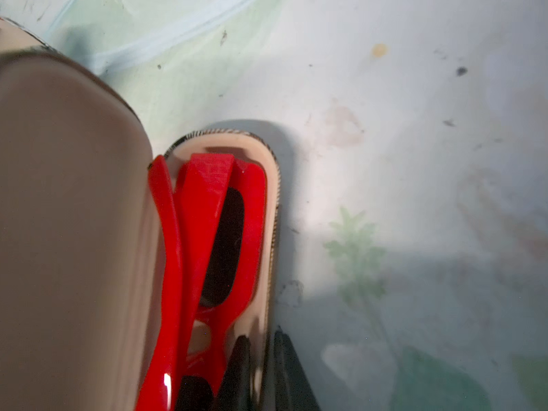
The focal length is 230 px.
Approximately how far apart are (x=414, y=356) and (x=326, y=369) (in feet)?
0.11

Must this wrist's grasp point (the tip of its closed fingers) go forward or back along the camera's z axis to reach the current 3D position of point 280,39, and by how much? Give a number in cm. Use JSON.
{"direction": "forward", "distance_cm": 2.9}

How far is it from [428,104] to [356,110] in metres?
0.03

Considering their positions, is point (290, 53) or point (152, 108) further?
point (152, 108)

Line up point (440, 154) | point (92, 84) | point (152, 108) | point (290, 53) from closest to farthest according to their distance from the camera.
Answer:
point (92, 84) < point (440, 154) < point (290, 53) < point (152, 108)

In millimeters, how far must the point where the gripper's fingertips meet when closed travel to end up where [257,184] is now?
61

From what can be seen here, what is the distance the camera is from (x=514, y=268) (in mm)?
82

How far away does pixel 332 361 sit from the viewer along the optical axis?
93mm

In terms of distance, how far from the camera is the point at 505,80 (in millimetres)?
92

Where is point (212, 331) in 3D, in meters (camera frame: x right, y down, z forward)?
(-0.024, 0.046, 0.087)

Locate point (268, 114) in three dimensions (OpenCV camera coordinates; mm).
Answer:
(-3, -43, 118)

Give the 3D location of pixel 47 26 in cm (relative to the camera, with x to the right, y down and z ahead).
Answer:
(-20.1, -14.7, 19.5)

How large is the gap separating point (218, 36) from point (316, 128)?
83 mm

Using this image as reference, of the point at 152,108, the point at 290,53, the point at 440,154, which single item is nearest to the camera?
the point at 440,154

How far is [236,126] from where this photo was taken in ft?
0.40

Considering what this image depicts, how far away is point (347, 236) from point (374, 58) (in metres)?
0.07

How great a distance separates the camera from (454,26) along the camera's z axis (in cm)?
10.0

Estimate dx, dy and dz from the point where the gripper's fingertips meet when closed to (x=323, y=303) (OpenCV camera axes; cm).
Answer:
(2.5, -1.4, 0.3)

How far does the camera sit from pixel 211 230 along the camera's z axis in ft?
0.27

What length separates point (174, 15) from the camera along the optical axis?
148mm

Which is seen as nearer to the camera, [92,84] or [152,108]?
[92,84]

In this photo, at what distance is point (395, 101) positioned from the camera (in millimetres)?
102

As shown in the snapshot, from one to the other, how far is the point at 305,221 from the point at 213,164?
0.05 metres

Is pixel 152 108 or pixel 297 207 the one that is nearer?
pixel 297 207

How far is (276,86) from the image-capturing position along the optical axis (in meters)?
0.12

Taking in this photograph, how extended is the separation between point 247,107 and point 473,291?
0.12 meters

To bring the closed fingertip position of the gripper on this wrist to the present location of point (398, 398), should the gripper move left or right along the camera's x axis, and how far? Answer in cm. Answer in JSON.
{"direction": "right", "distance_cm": 5.0}
